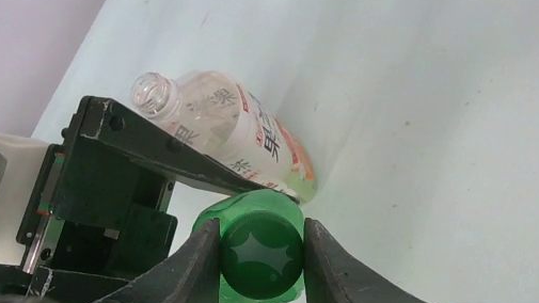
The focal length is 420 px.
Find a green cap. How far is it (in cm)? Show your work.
Position in the image: (263, 249)
Opposite edges: (261, 210), (261, 299)
Size in pixels = 299 - 210 = 89 px
Actual size ≈ 2.9 cm
Distance = focal length * actual size / size in pixels = 420 * 2.9 / 89 = 13.7 cm
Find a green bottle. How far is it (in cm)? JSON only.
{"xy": [263, 222], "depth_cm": 13.7}
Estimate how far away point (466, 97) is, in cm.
40.2
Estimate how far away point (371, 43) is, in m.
0.467
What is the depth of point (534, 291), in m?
0.334
